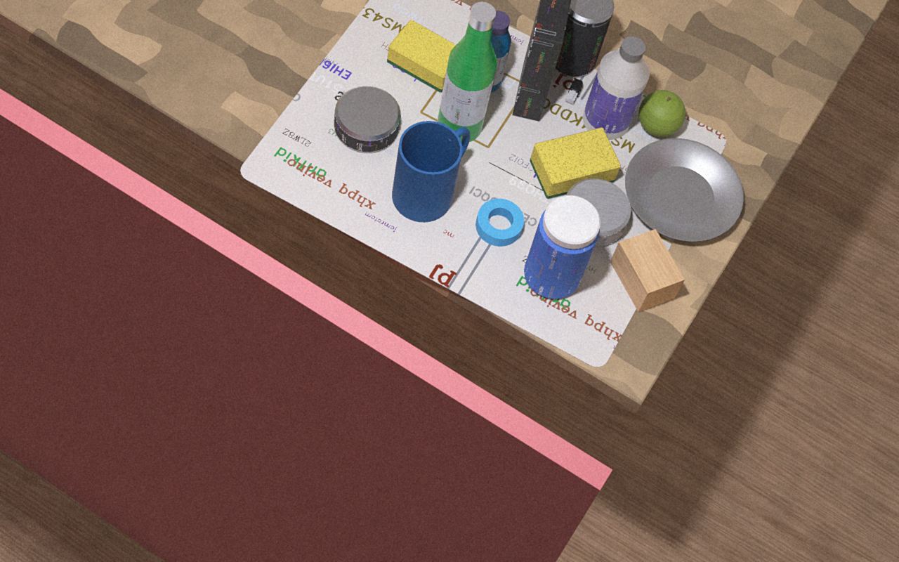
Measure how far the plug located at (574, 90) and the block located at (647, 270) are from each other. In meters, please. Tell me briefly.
Around 0.30 m.

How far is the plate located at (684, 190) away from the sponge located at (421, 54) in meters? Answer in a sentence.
It's about 0.39 m.

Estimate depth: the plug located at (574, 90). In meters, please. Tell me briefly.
Maybe 1.85 m.

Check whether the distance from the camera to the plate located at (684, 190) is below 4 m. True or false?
True

